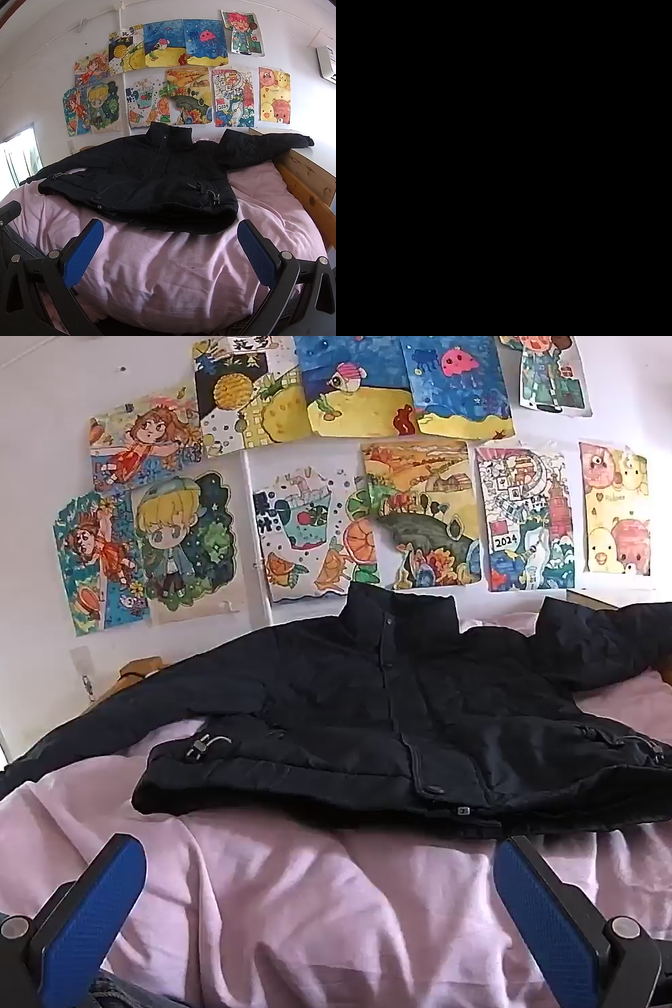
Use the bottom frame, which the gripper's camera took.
Prompt: Which object has the greater depth, the black padded jacket near x=395, y=715 or the surface at x=443, y=591?
1) the black padded jacket near x=395, y=715
2) the surface at x=443, y=591
Response: 2

Prompt: Which object has the greater depth, the surface at x=231, y=892 or the surface at x=465, y=1006?
1) the surface at x=465, y=1006
2) the surface at x=231, y=892
Response: 2

Prompt: Which object has the greater depth, the pink-covered bed near x=361, y=899 or the surface at x=277, y=450?
1) the pink-covered bed near x=361, y=899
2) the surface at x=277, y=450
Response: 2

Prompt: What's the as-the-crow-flies distance from the pink-covered bed near x=361, y=899 to the black padded jacket near x=395, y=715?
1) 18 cm
2) 33 cm
Response: 2

Prompt: How far into the scene is the surface at x=160, y=584, counting from the camera?
1) 55 cm
2) 31 cm
3) 98 cm
4) 18 cm
Response: 3

Prompt: How far is the surface at x=239, y=495 from me, looking through this camera?
1) 54 cm
2) 91 cm
3) 32 cm
Response: 2

Prompt: How much is the distance from the surface at x=277, y=450 to the surface at x=526, y=385?
1) 64 cm
2) 92 cm
3) 45 cm
Response: 1

Prompt: Looking at this photo, what's the depth of the surface at x=526, y=385?
1) 140 cm
2) 79 cm
3) 431 cm
4) 245 cm
Response: 2

